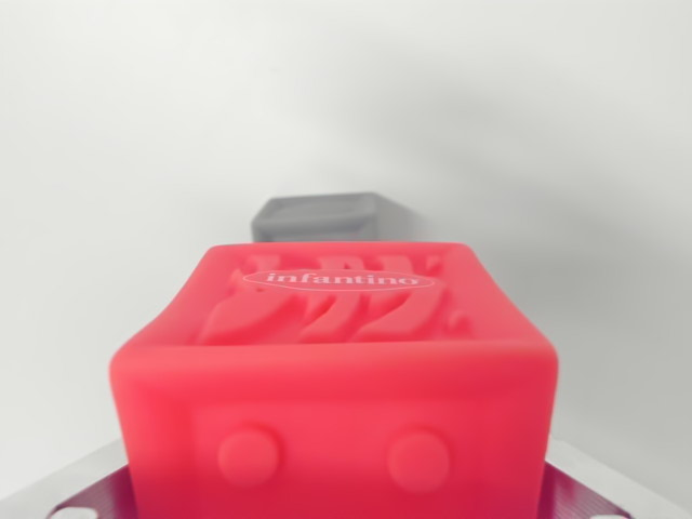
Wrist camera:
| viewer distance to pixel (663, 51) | 25.9 cm. |
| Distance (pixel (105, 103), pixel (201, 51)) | 5.4 cm. |
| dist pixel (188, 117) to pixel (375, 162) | 9.4 cm. |
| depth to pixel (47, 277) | 29.3 cm. |
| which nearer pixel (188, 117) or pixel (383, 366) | Pixel (383, 366). |
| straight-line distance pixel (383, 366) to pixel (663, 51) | 26.2 cm. |
